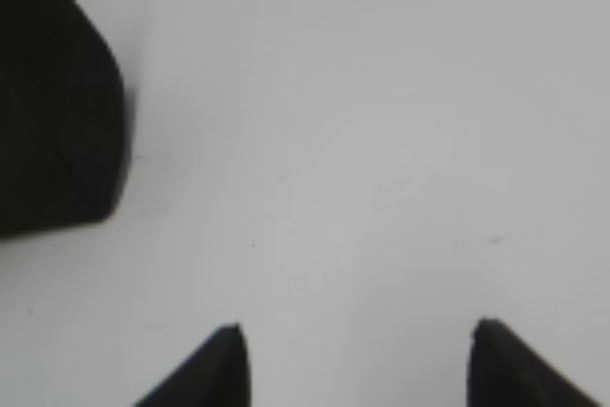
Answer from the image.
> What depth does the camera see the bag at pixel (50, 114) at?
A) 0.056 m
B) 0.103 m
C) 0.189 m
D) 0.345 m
D) 0.345 m
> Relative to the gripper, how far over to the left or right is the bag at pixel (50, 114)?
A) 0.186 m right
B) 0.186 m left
B) 0.186 m left
